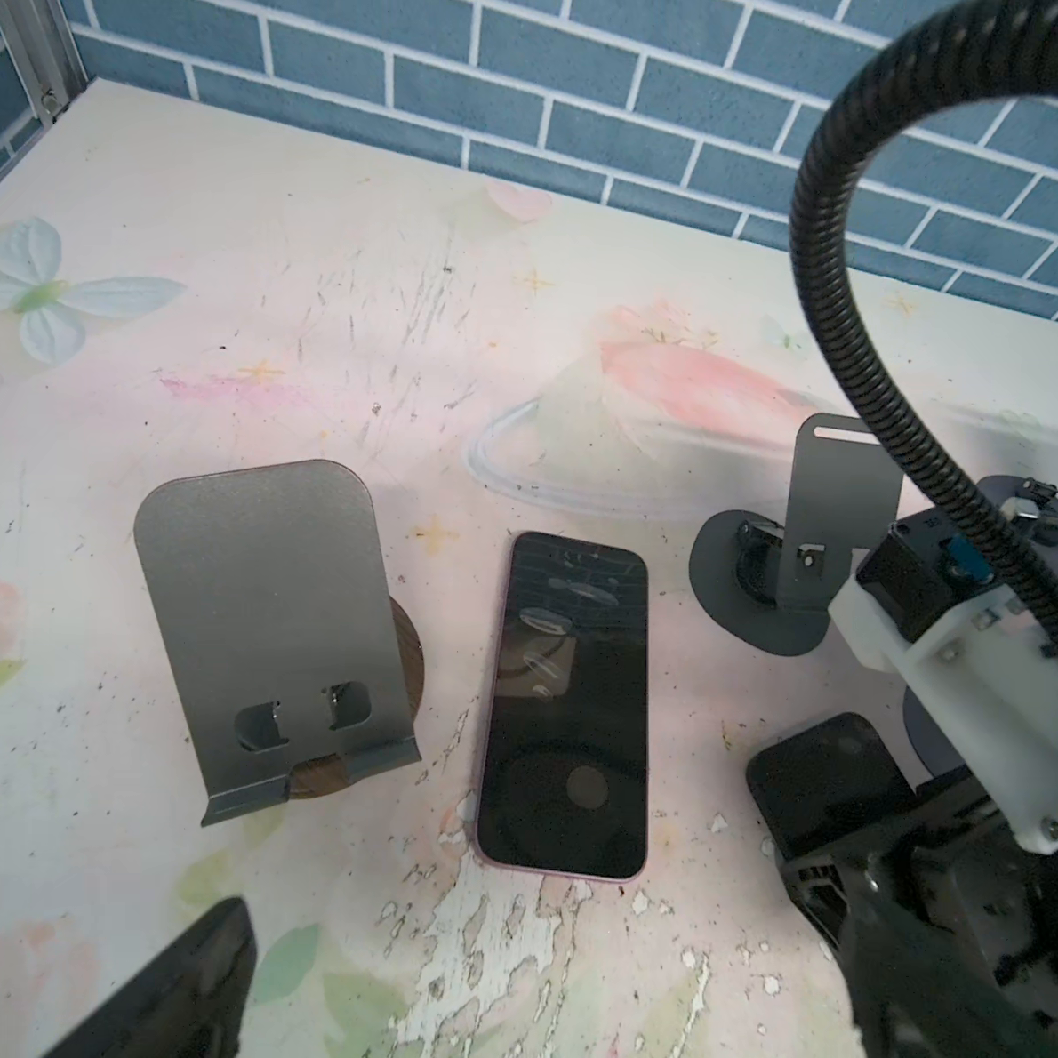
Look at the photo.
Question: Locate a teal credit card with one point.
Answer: The camera can't see the teal credit card from here.

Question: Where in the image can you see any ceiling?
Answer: I don't see the ceiling anywhere in the frame.

